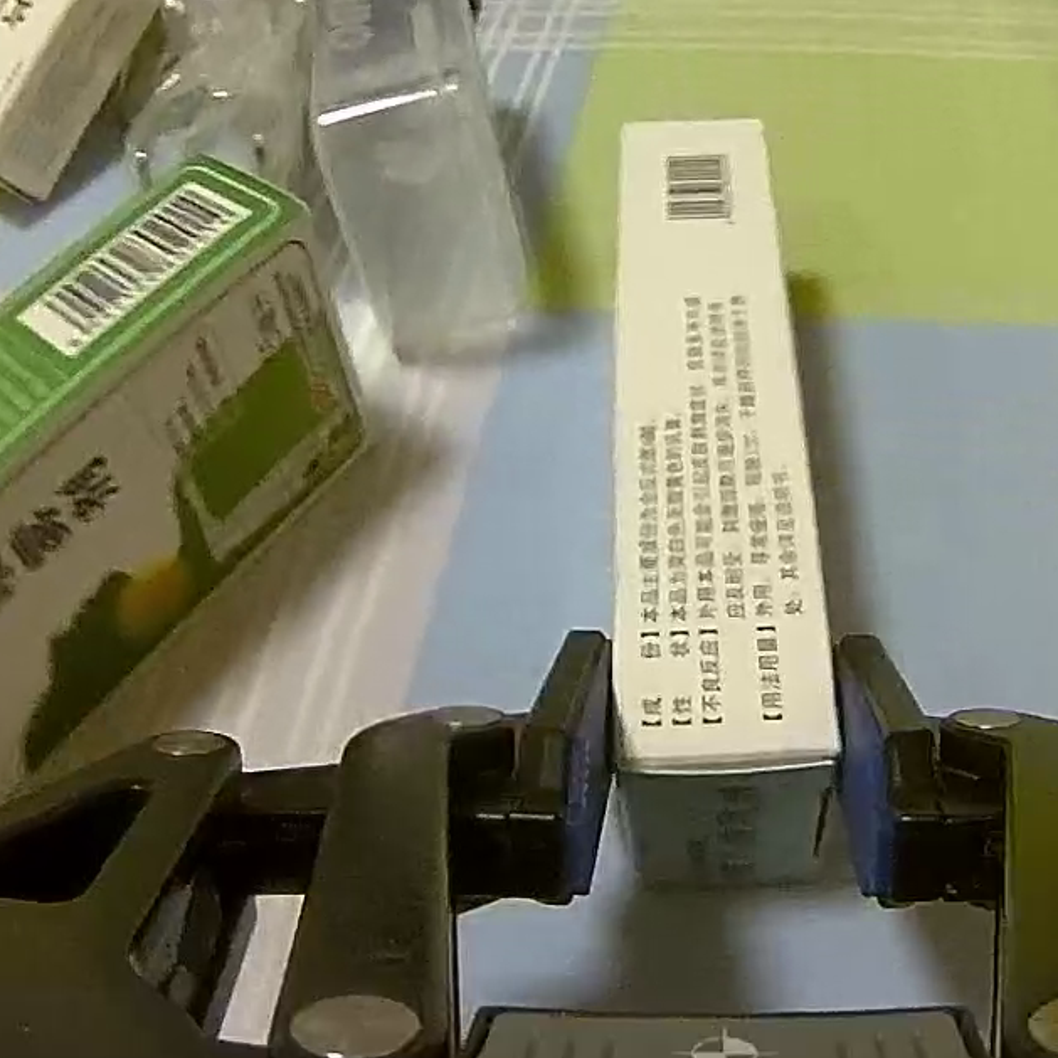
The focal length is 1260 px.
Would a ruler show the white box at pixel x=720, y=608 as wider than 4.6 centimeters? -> no
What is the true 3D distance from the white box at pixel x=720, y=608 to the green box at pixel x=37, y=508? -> around 9.9 centimeters
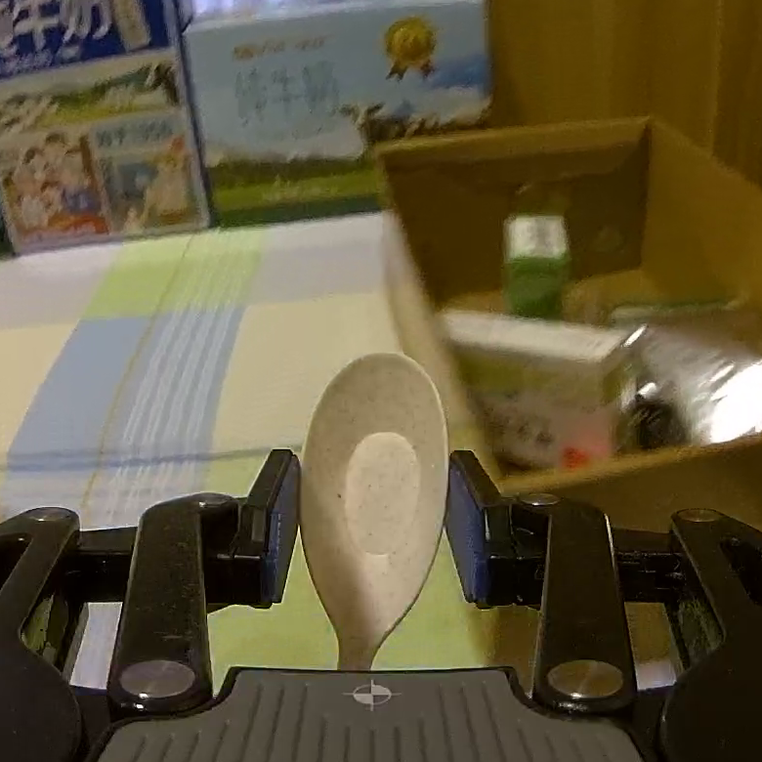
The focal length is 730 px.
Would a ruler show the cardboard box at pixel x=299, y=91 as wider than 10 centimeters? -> yes
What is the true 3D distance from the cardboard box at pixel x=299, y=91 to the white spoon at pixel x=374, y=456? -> around 54.6 centimeters
